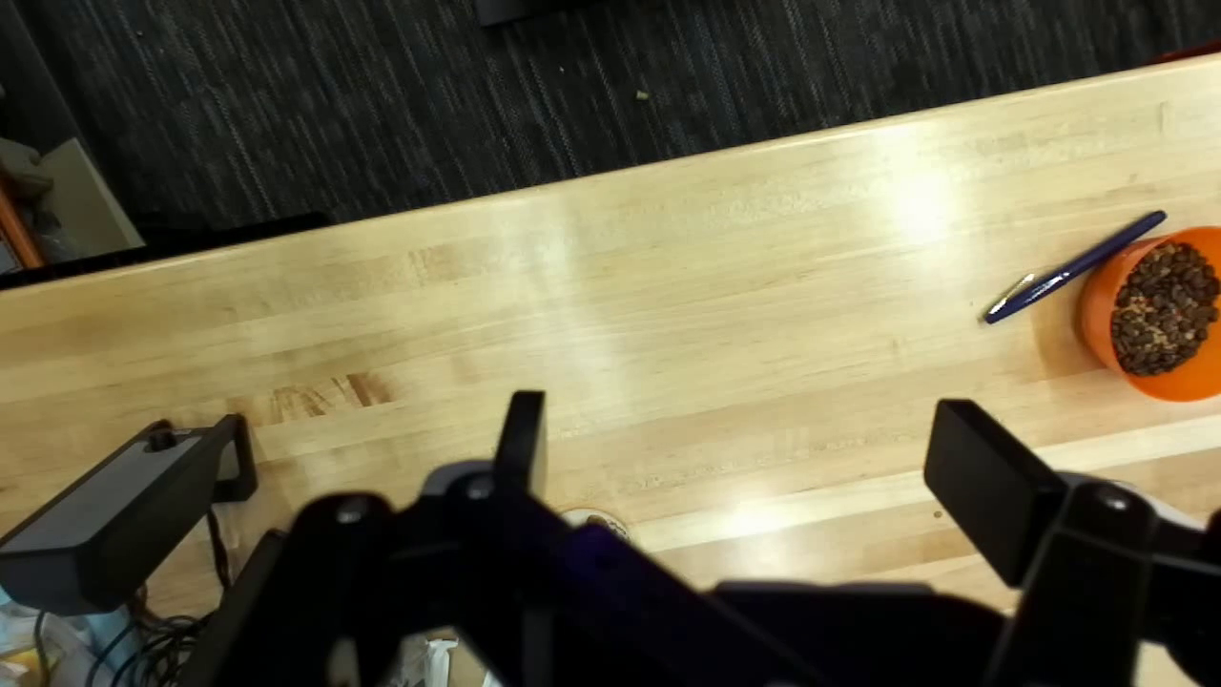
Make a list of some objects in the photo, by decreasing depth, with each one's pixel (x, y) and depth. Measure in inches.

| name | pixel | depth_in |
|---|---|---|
| blue pen | [1016, 301] | 19.7 |
| orange bowl | [1109, 278] | 18.8 |

